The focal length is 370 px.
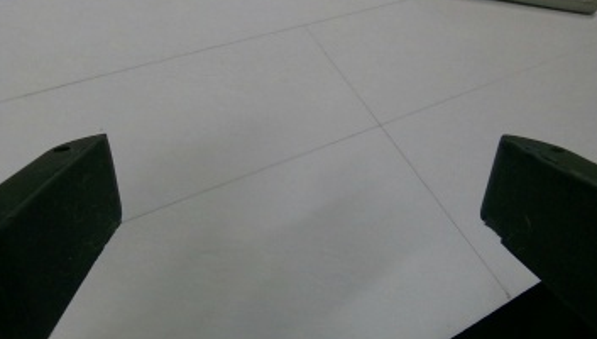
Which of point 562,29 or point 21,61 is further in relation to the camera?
point 562,29

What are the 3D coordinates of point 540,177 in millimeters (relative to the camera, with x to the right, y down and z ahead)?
(49, 2, 77)

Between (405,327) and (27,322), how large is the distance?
14.2 cm

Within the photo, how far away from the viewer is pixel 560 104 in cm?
24.8

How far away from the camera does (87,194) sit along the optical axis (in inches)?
2.97

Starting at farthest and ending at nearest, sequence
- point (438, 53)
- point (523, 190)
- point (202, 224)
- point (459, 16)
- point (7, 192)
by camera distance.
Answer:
1. point (459, 16)
2. point (438, 53)
3. point (202, 224)
4. point (523, 190)
5. point (7, 192)

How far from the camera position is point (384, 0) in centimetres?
28.1

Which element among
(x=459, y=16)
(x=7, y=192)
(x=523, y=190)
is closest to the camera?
(x=7, y=192)

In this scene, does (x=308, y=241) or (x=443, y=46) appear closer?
(x=308, y=241)

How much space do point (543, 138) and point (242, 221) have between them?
0.189 metres

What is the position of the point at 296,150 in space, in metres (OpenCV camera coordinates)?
(-0.001, -0.010, 0.198)

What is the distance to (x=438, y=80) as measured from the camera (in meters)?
0.244

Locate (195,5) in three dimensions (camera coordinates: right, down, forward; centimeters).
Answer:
(-7.1, -11.1, 24.9)

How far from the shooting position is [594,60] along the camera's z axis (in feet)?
0.910

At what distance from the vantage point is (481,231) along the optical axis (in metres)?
0.189

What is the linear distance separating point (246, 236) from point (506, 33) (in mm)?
247

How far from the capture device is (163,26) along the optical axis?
0.767ft

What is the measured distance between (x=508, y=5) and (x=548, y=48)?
4.9 centimetres

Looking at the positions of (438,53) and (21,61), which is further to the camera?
(438,53)

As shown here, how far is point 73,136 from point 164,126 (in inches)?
1.80

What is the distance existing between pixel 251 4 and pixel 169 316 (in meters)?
0.209

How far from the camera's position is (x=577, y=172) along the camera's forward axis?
0.070m

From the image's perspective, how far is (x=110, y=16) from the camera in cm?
23.2
